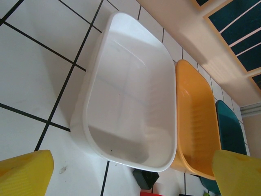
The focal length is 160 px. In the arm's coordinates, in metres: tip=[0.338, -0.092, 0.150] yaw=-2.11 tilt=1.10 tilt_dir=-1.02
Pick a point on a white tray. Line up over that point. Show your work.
White tray: at (122, 88)
Going straight down, the gripper lands at: (51, 166)
Gap right in the picture ≈ 0.098 m
Gap up in the picture ≈ 0.139 m
Picture right, in the arm's axes = (cos(yaw), sin(yaw)) = (cos(-2.11), sin(-2.11)) = (-0.513, -0.858)
Picture up, in the arm's axes = (-sin(yaw), cos(yaw)) = (0.858, -0.513)
Move = gap right × picture right + gap up × picture up = 0.098 × (-0.513, -0.858) + 0.139 × (0.858, -0.513) = (0.069, -0.155) m
Goal = tip + move = (0.338, -0.092) + (0.069, -0.155) = (0.407, -0.247) m
Length of the move = √(0.069² + (-0.155)²) = 0.170 m
Already lined up (within 0.02 m)? 0.170 ≥ 0.02, so no
